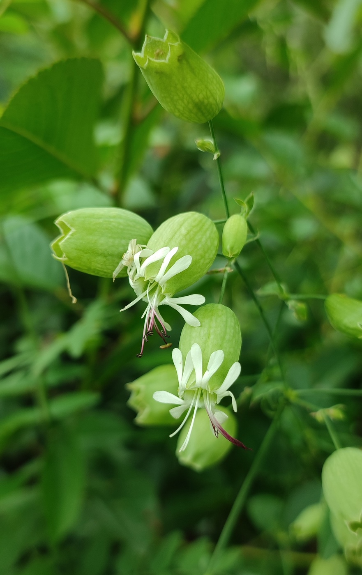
Tell me the distance from the camera to the green seed capsule at [98, 238]. [millimeters] Tell me briefly.
I'd say 99 mm.
need distance the green seed capsule at [98, 238] to the thin green stem at [261, 315]
[millimeters] Tell me briefly.
That's roughly 30 mm.
Let me know the depth of the thin green stem at [261, 315]. [millimeters] Tell me briefly.
Roughly 108 mm.
Estimate how far from the lens the white flower at [156, 286] is. [millimeters] Tell me briefly.
Maybe 98 mm.
Of the two, the spot at pixel [78, 226] and the spot at pixel [55, 111], which one is farther back? Tell me briefly.
The spot at pixel [55, 111] is more distant.
If you measured straight from the drooping flower head at [206, 369] to the white flower at [156, 286] with a ruler, what would you get in millimeters? Tell me briefly.
Approximately 14 mm.
Along the viewing direction, how far away is the drooping flower head at [206, 369] in millimeters? Tell me briefly.
About 95 mm from the camera.
